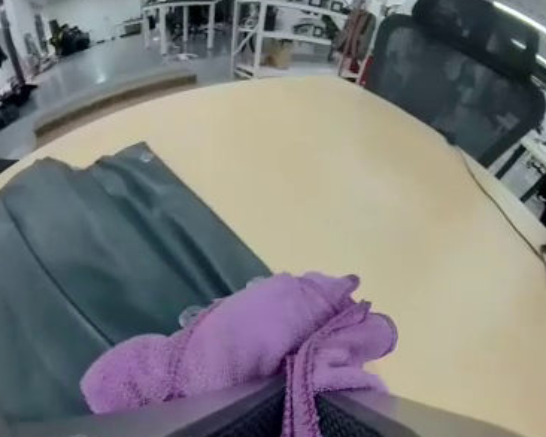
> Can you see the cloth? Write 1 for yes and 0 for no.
1
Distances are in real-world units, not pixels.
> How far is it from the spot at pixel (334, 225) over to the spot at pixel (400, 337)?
5.3 inches
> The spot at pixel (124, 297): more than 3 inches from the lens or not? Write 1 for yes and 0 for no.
1
